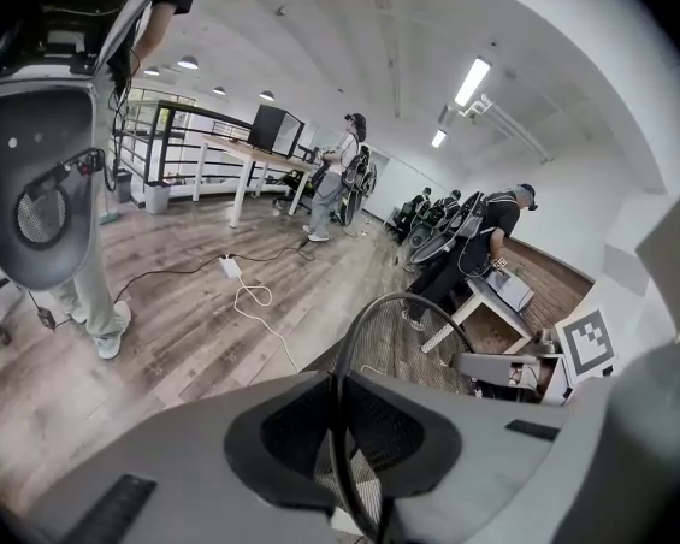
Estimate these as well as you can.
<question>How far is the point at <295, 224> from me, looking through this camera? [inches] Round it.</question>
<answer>99 inches</answer>
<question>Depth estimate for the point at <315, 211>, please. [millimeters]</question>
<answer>2169 millimeters</answer>
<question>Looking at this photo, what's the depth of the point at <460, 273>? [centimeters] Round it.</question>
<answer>144 centimeters</answer>
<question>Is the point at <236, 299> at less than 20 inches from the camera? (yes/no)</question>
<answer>no</answer>
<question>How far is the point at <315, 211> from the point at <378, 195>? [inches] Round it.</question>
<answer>165 inches</answer>
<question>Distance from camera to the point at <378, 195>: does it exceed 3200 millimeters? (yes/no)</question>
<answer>yes</answer>
